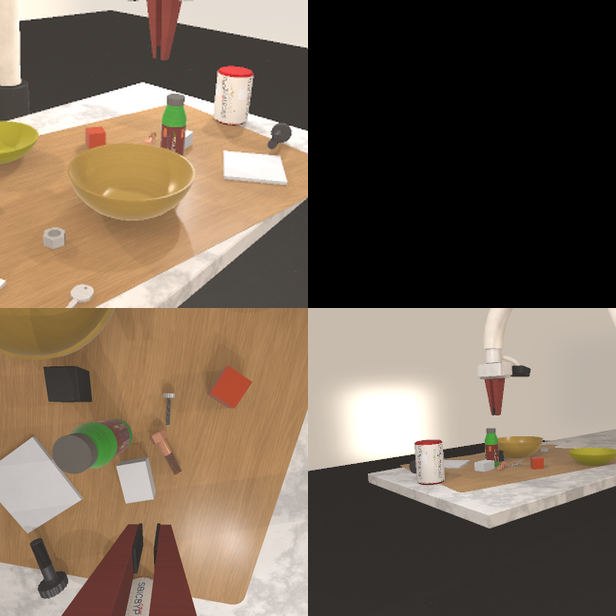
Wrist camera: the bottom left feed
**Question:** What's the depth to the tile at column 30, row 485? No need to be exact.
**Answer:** It's 12 inches away.

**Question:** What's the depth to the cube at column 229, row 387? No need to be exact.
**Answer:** It's 9 inches away.

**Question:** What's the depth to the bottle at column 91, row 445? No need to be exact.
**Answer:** It's 7 inches away.

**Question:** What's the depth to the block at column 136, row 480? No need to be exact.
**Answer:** It's 10 inches away.

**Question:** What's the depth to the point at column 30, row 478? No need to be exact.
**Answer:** It's 12 inches away.

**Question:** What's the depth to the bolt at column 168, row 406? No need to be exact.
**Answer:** It's 10 inches away.

